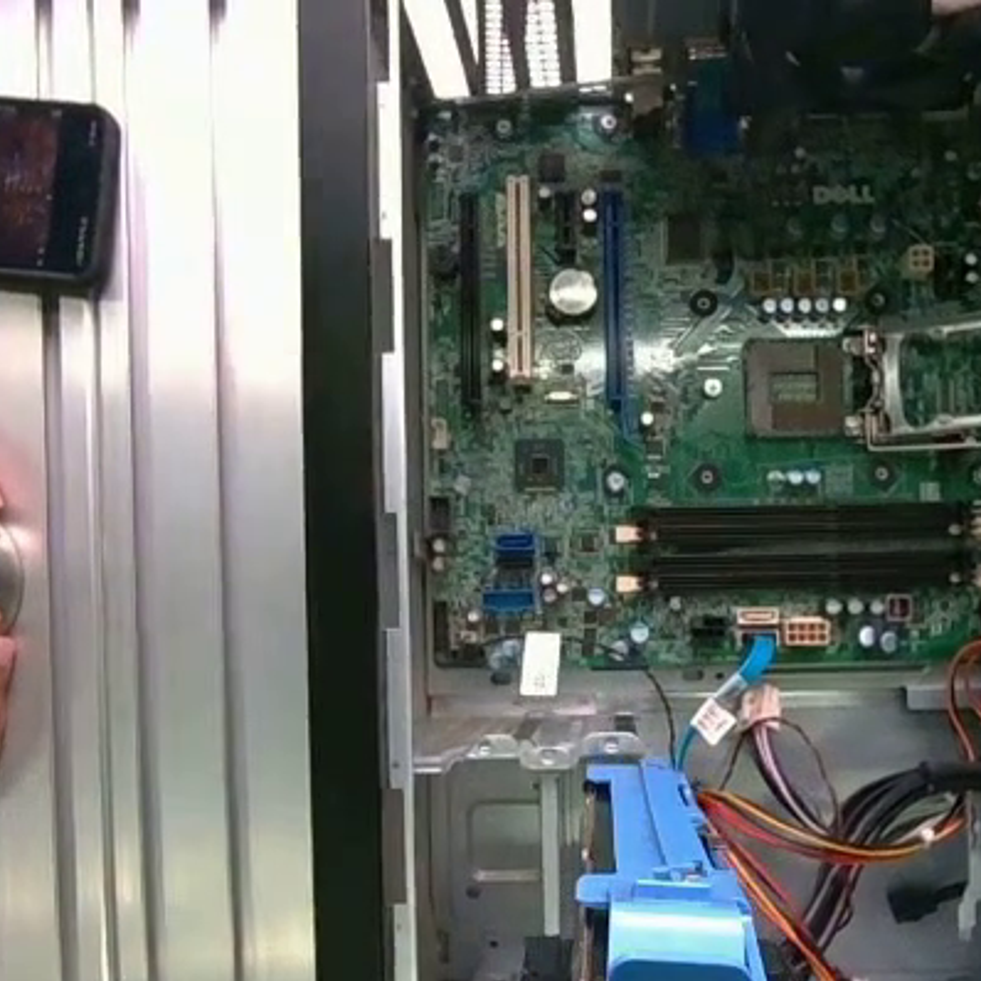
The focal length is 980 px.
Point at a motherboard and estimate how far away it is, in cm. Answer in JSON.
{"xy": [728, 380], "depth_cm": 41.8}
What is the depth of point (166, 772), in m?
0.440
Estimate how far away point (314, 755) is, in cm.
26.1
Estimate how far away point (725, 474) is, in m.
0.418
